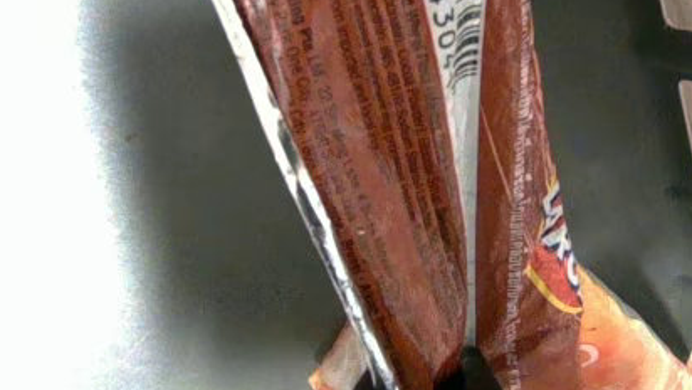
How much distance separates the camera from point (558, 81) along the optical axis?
0.098m

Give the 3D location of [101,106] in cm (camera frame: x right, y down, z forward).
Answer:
(-3.5, -1.3, 8.4)

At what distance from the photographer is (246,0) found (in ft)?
0.210

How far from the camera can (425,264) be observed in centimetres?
7.8

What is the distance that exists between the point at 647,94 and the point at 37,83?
4.05 inches

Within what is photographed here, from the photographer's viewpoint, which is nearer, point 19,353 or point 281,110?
point 281,110

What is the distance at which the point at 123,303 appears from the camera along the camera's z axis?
98 millimetres

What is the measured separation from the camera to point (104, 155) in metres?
0.087

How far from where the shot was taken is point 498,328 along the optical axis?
3.49 inches

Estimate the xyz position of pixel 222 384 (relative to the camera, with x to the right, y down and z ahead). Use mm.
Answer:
(-23, 37, 110)

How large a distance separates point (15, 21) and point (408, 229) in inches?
2.34

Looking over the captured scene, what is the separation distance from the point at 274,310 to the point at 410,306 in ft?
0.123

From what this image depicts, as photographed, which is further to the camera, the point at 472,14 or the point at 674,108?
the point at 674,108

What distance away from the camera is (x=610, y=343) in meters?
0.103

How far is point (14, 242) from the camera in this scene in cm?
9.0

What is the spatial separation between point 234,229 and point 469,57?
0.050 meters

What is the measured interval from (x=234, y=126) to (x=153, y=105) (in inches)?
0.47

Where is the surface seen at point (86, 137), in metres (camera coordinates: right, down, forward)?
(-0.038, -0.009, 0.086)

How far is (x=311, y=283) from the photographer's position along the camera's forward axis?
106 millimetres

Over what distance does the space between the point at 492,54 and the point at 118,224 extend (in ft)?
0.210
